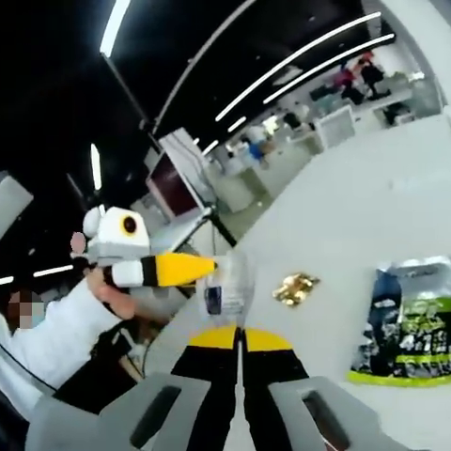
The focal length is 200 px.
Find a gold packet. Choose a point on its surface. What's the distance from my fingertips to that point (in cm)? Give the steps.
Where the fingertips would meet: pixel (255, 315), depth ≈ 12.8 cm
Gold packet: pixel (295, 287), depth ≈ 30.8 cm
Forward = object depth - fingertip depth = 30.8 - 12.8 = 18.0 cm
Right of the fingertips ≈ 8.0 cm
Down from the fingertips ≈ 3.1 cm
Distance = √(forward² + right² + down²) = √(18.0² + 8.0² + 3.1²) = 19.9 cm
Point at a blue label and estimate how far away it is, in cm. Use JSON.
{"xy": [219, 293], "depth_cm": 14.4}
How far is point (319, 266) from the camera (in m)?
0.311
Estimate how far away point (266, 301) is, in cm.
32.4
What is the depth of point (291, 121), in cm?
336.8
